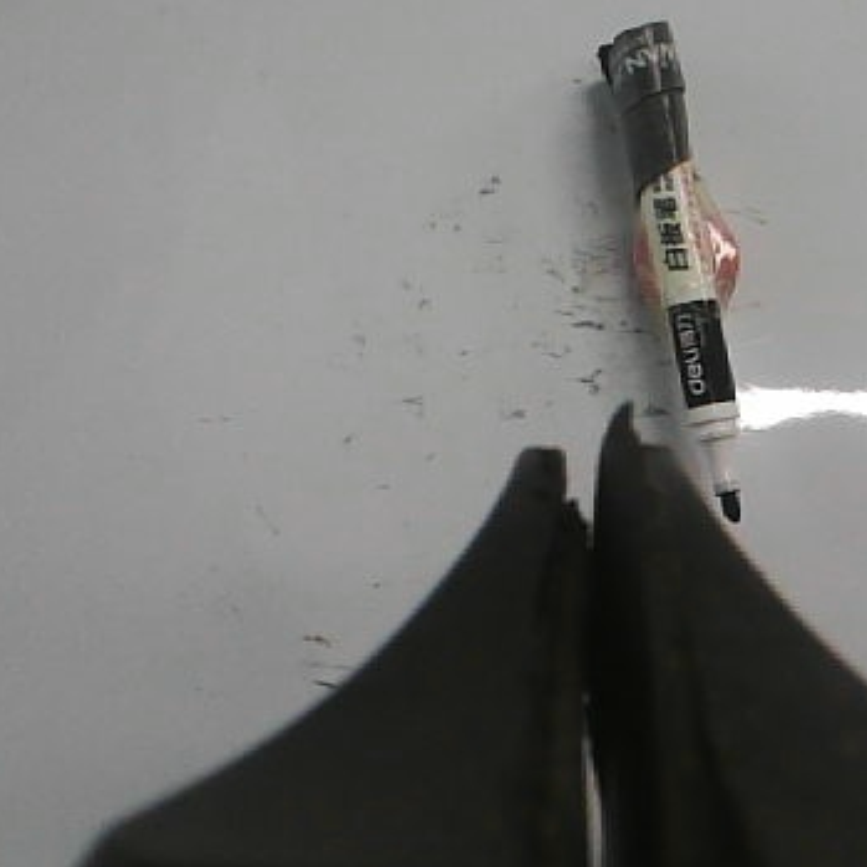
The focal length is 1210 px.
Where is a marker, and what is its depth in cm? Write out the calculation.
Pixel: (686, 252)
Opposite edges: (618, 38), (737, 420)
Apparent size = sqrt((737 - 618)^2 + (420 - 38)^2) = 400 px
True size ≈ 11.0 cm
Depth = focal length * true size / apparent size = 1210 * 11.0 / 400 = 33.3 cm
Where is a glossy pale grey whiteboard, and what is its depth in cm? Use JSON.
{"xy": [217, 170], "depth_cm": 35.9}
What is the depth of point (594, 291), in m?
0.354
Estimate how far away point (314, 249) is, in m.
0.355
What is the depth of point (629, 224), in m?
0.357
